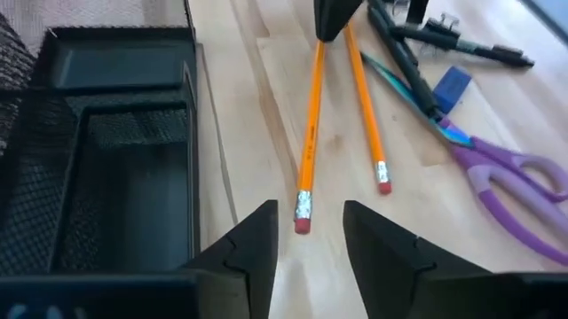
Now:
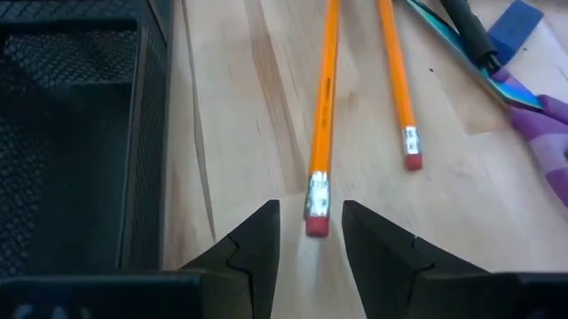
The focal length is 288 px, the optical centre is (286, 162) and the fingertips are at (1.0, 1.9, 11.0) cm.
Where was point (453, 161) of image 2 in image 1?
[414, 187]
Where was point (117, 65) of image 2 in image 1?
[161, 131]
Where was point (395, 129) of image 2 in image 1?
[370, 164]
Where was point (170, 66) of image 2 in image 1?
[198, 122]
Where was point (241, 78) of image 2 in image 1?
[254, 127]
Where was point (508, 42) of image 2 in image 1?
[448, 97]
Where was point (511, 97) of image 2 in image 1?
[451, 139]
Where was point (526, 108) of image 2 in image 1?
[463, 146]
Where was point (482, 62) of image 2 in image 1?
[430, 113]
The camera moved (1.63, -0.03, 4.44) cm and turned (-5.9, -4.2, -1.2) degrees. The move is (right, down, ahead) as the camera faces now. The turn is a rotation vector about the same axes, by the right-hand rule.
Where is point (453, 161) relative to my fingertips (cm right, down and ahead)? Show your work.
Same point in image 1: (414, 187)
Lens distortion: small
Corrected for the turn = (414, 187) rotated by (5.9, 4.2, 1.2) degrees = (439, 161)
Disparity in x = 439 - 453 = -14 px
Pixels from centre = 439 - 286 = 153 px
Depth = (focal length · move right - pixels from centre · move ahead) / disparity = (288 · 1.63 - 153 · 4.44) / (-14) = (469.44 - 679.32) / (-14) = -209.88 / (-14) = 15.0 cm
Right of the camera = (x - centre x) · depth / focal length = (453 - 286) · 15.0 / 288 = 8.7 cm
Down from the camera = (y - centre y) · depth / focal length = (161 - 162) · 15.0 / 288 = -0.1 cm
From the fingertips = (right, down, depth) - fingertips = (8.7, -0.1, 15.0) - (1.0, 1.9, 11.0) = (7.7, -2.0, 4.0) cm
Would closing now pinch that exact spot? no
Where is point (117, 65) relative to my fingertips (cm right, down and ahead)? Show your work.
Same point in image 1: (161, 131)
Lens distortion: small
Corrected for the turn = (161, 131) rotated by (5.9, 4.2, 1.2) degrees = (184, 99)
Disparity in x = 184 - 117 = 67 px
Pixels from centre = 184 - 286 = -102 px
Depth = (focal length · move right - pixels from centre · move ahead) / disparity = (288 · 1.63 - (-102) · 4.44) / 67 = (469.44 - (-452.88)) / 67 = 922.32 / 67 = 13.8 cm
Right of the camera = (x - centre x) · depth / focal length = (117 - 286) · 13.8 / 288 = -8.1 cm
Down from the camera = (y - centre y) · depth / focal length = (65 - 162) · 13.8 / 288 = -4.6 cm
From the fingertips = (right, down, depth) - fingertips = (-8.1, -4.6, 13.8) - (1.0, 1.9, 11.0) = (-9.1, -6.5, 2.8) cm
Would closing now pinch that exact spot? no
